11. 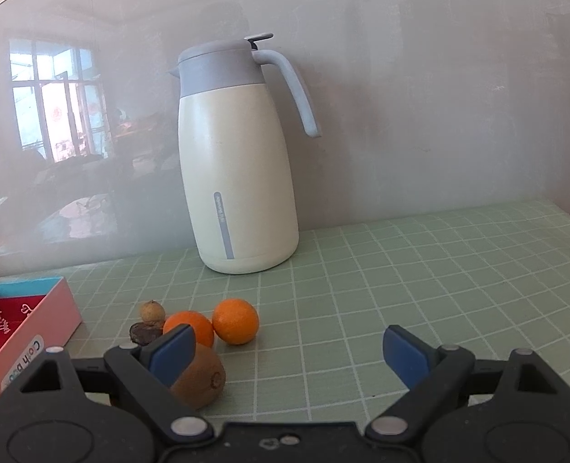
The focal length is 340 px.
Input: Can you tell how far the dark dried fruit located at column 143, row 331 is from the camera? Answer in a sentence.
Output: Seen from the camera, the dark dried fruit located at column 143, row 331 lies at a depth of 10.2 inches.
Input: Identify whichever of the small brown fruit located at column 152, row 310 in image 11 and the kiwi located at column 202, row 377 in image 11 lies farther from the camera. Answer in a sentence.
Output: Comparing the small brown fruit located at column 152, row 310 in image 11 with the kiwi located at column 202, row 377 in image 11, the object at greater depth is the small brown fruit.
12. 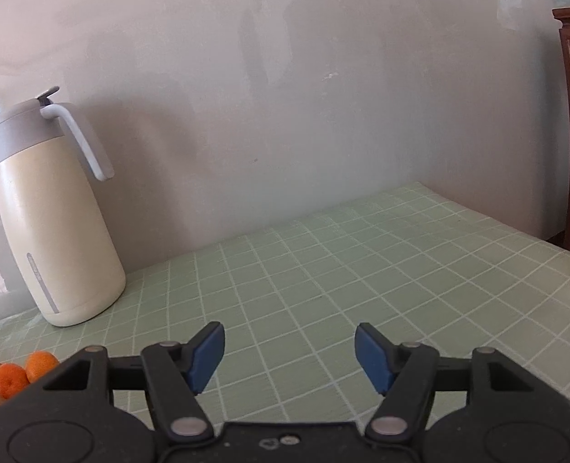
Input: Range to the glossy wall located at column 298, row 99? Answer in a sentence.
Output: Relative to the camera, the glossy wall located at column 298, row 99 sits at a depth of 18.2 inches.
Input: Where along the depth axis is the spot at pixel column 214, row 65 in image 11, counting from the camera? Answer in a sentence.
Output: The distance from the camera to the spot at pixel column 214, row 65 in image 11 is 12.6 inches.
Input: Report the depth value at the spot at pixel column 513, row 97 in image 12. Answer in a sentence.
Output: The range from the camera to the spot at pixel column 513, row 97 in image 12 is 22.1 inches.
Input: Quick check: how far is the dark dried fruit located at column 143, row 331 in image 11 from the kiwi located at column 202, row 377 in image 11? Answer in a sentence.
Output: Between the dark dried fruit located at column 143, row 331 in image 11 and the kiwi located at column 202, row 377 in image 11, the distance is 3.6 inches.
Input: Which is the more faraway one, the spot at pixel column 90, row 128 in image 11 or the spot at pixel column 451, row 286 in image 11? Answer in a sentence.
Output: Of the spot at pixel column 90, row 128 in image 11 and the spot at pixel column 451, row 286 in image 11, the one farther from the camera is the spot at pixel column 90, row 128 in image 11.
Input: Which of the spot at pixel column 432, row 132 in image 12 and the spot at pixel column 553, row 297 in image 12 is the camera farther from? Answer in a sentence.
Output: Between the spot at pixel column 553, row 297 in image 12 and the spot at pixel column 432, row 132 in image 12, the one that lies farther from the camera is the spot at pixel column 432, row 132 in image 12.
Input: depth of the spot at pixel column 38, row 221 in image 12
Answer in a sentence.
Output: The distance from the camera to the spot at pixel column 38, row 221 in image 12 is 11.6 inches.
